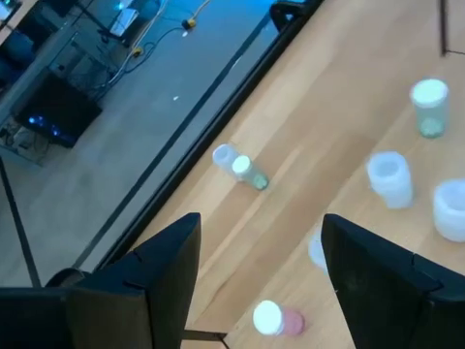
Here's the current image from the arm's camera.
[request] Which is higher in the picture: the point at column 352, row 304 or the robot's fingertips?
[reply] the robot's fingertips
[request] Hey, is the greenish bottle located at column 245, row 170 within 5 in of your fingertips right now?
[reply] no
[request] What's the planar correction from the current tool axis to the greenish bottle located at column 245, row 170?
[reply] right 0.2 in, down 2.9 in
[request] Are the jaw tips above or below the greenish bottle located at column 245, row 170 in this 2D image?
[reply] below
